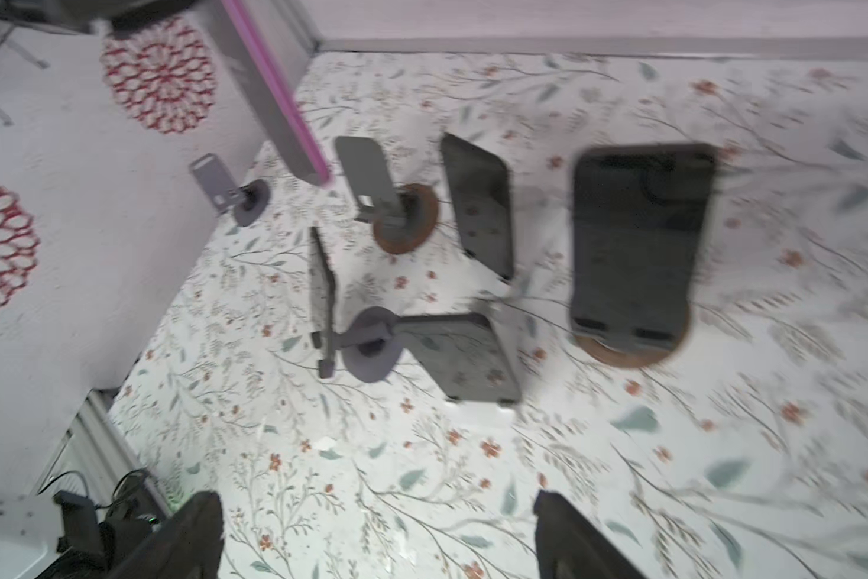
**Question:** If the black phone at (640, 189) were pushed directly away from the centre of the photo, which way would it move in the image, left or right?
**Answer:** Right

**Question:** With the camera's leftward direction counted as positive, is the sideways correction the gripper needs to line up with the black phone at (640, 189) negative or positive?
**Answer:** Negative

